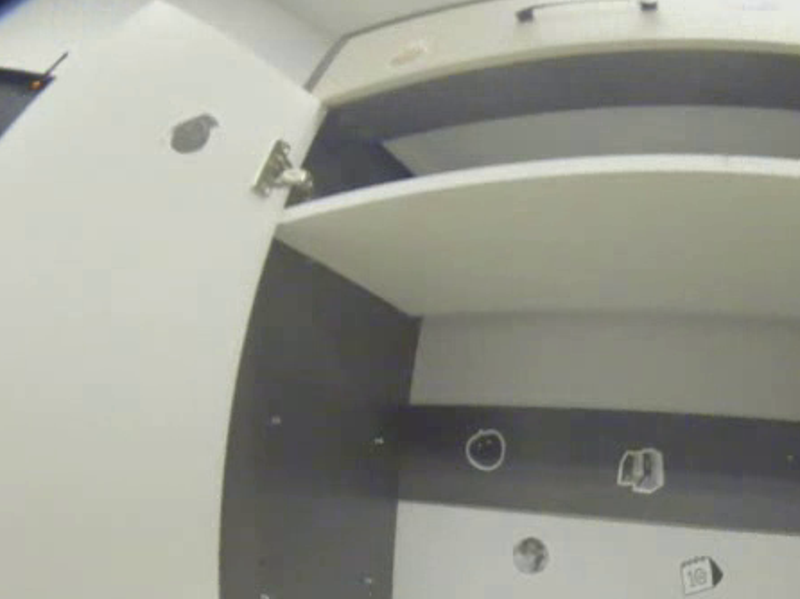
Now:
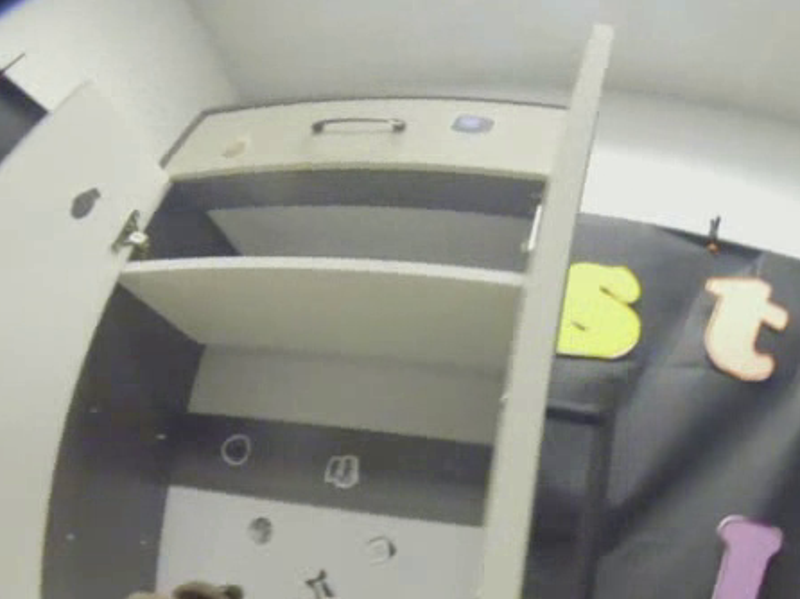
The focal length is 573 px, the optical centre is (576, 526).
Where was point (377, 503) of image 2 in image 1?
[691, 511]
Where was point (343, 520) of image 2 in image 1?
[645, 536]
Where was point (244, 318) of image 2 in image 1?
[473, 270]
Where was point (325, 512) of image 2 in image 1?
[619, 526]
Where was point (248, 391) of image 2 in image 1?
[490, 373]
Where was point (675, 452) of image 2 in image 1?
out of view
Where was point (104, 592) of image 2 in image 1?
out of view
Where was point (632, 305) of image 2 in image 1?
out of view
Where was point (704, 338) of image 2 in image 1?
out of view
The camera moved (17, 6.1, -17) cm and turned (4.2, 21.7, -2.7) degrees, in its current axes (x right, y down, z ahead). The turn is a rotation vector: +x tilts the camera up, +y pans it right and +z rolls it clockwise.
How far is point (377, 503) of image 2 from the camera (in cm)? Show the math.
In image 1: (691, 511)
Lens distortion: too large to triangulate
Estimated depth ≈ 71.6 cm
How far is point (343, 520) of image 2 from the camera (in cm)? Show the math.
In image 1: (645, 536)
Lens distortion: too large to triangulate
Estimated depth ≈ 70.9 cm
